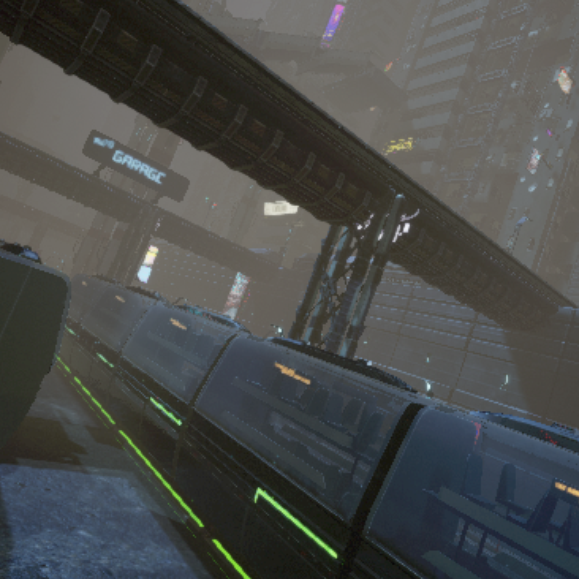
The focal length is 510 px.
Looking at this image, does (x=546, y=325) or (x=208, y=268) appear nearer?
(x=546, y=325)

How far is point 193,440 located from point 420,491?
26.1 feet

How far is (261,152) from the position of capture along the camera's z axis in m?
16.3

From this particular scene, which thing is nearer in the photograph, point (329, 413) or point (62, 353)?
point (329, 413)

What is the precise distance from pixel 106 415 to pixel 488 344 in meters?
20.5

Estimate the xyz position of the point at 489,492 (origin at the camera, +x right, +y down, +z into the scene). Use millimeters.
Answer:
(10677, 10821, 25354)

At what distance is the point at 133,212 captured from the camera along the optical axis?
144ft

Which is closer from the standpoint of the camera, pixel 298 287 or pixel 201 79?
pixel 201 79

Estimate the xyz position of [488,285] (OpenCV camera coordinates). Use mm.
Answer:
(9315, -179, 22480)

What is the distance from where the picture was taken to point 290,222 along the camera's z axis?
263 ft

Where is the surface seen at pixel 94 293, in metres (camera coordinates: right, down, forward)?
(-11.70, 0.29, 33.43)

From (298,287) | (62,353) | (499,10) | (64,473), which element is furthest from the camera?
(499,10)

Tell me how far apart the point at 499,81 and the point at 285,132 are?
47247 mm

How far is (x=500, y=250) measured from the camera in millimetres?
21373

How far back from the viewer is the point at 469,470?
8.55 m

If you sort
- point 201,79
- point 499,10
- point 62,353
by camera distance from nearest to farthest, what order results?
1. point 201,79
2. point 62,353
3. point 499,10

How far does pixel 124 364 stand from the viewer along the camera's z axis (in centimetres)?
2286

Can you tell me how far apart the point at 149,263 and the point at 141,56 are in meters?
32.6

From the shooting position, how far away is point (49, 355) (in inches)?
602

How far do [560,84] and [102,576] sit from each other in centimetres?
5313

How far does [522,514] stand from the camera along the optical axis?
30.3 feet

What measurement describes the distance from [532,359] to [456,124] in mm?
35633

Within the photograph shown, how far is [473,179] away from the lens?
48449 mm
